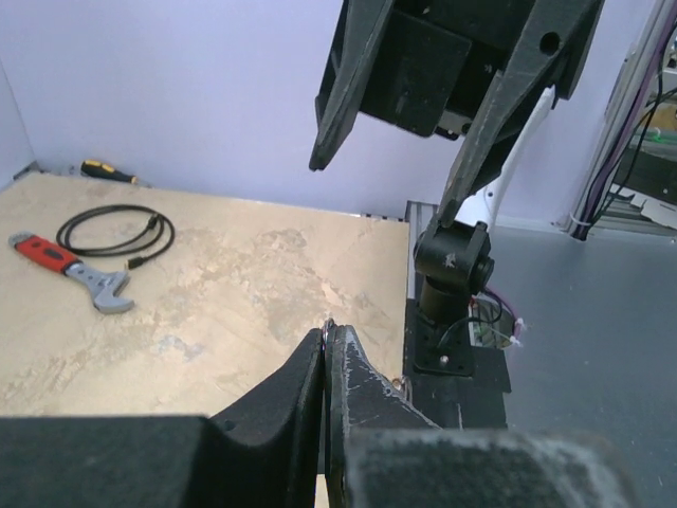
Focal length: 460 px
The range from the camera to point (78, 82) is 0.81 metres.
The camera's distance to point (242, 290) comes out to 0.63 metres.
Between point (561, 485) and point (242, 290), the distance is 0.62 metres.
The distance between the lens and point (530, 279) is 0.67 metres.
From the look of it, point (223, 97) is 0.78 metres from the camera.
